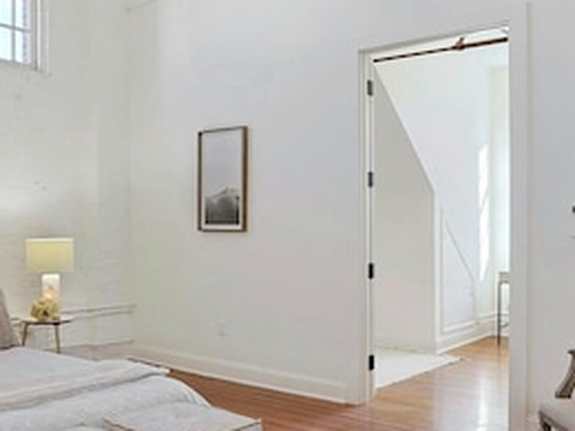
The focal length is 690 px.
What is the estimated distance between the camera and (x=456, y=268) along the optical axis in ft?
24.7

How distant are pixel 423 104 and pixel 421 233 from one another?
1.23 m

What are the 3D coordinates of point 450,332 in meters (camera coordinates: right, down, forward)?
(1.50, 1.15, 7.29)

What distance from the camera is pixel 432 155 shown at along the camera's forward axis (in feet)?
23.6

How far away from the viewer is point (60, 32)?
579cm

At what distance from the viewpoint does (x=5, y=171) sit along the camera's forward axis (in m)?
5.28

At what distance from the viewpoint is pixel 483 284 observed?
26.6 ft

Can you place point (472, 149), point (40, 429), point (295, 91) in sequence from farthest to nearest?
1. point (472, 149)
2. point (295, 91)
3. point (40, 429)

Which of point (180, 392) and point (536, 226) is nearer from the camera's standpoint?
point (180, 392)

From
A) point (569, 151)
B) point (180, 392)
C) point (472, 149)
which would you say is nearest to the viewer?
point (180, 392)

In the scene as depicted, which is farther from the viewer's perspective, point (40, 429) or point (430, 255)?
point (430, 255)

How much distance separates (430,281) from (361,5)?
3.02m

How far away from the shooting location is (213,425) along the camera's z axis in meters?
2.78

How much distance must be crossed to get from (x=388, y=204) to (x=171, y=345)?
9.01 feet

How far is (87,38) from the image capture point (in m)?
5.98

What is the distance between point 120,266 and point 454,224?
347 cm

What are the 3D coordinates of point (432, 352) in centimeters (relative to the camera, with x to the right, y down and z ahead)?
(128, 129, 696)

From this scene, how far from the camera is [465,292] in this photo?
25.3 feet

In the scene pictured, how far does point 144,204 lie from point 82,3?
190cm

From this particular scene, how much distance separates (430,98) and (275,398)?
3.52m

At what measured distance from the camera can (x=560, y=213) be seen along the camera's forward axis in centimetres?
430

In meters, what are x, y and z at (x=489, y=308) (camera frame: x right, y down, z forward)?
(2.08, 1.01, 8.20)

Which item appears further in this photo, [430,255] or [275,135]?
[430,255]
